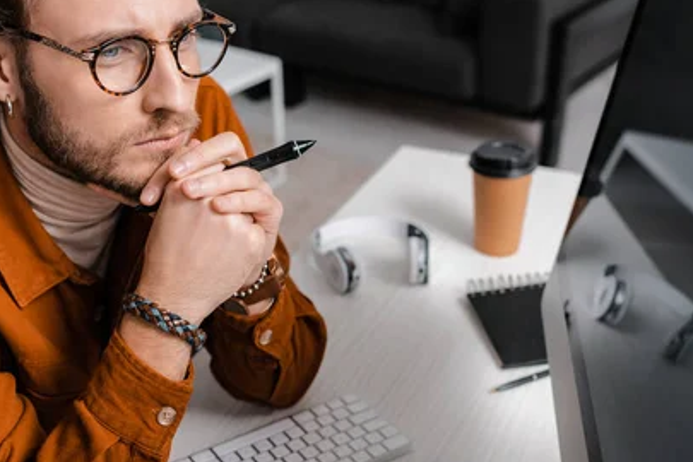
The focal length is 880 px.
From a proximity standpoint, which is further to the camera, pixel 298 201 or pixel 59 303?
pixel 298 201

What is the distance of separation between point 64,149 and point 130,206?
4.7 inches

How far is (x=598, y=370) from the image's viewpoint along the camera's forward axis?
813 mm

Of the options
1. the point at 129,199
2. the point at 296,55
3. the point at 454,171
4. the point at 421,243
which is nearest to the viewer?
the point at 129,199

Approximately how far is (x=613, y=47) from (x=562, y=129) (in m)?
0.43

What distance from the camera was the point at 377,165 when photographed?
10.2ft

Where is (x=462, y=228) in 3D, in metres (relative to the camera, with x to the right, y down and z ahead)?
(0.19, 0.00, 1.46)

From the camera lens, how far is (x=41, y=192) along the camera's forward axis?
0.97m

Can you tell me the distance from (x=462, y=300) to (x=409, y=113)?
7.46 feet

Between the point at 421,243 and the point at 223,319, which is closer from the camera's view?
the point at 223,319

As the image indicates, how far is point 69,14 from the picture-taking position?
2.80ft

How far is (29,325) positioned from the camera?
948 millimetres

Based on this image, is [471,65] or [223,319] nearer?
[223,319]

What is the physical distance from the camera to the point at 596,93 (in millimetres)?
3635

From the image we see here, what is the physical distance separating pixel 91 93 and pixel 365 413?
18.9 inches

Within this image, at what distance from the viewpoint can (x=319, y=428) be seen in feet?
3.38

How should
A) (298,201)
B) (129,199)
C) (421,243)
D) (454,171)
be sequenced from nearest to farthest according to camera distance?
(129,199)
(421,243)
(454,171)
(298,201)

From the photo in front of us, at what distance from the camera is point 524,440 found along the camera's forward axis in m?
1.02

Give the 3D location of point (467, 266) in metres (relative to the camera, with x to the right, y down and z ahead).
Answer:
(0.19, 0.05, 1.35)

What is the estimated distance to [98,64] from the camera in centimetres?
87

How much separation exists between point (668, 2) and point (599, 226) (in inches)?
8.9

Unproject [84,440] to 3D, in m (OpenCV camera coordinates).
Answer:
(-0.25, 0.20, 0.82)

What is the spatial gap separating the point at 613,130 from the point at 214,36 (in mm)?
2446
